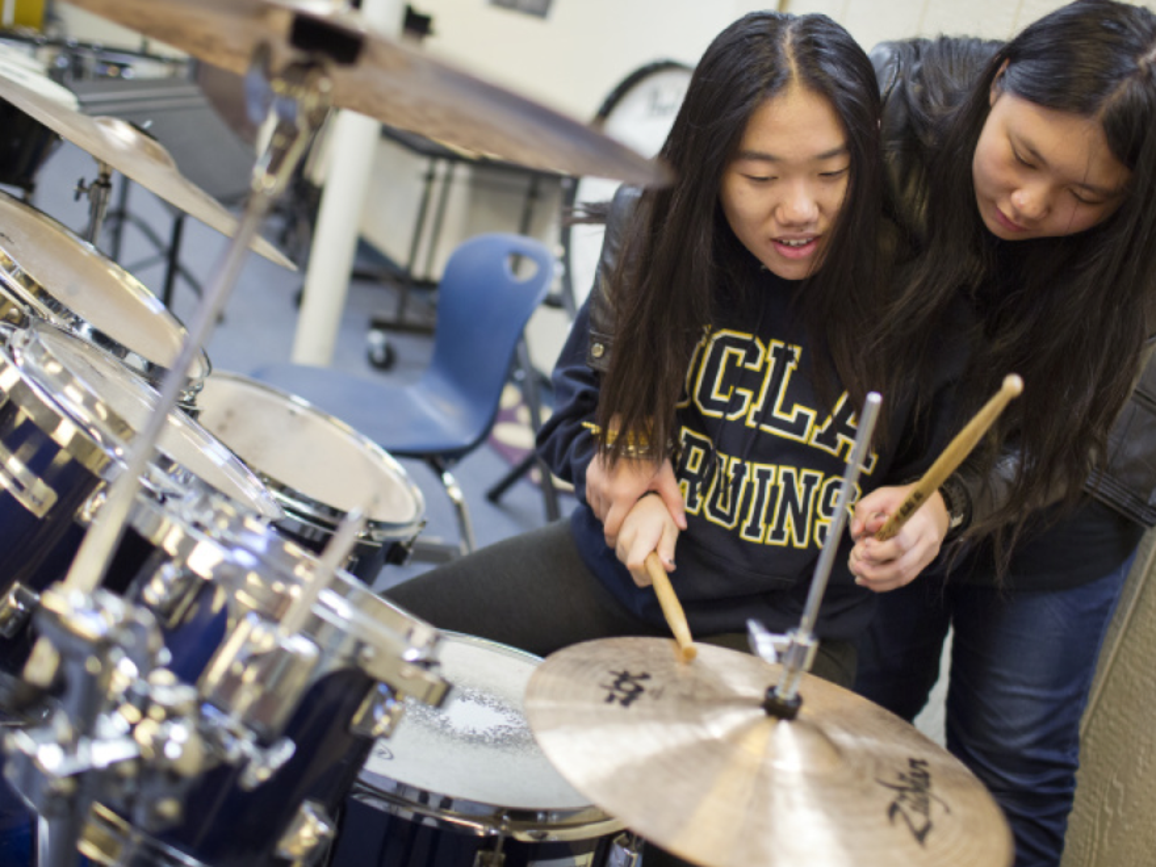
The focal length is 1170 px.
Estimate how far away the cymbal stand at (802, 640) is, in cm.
101.7
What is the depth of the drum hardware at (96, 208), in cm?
205.3
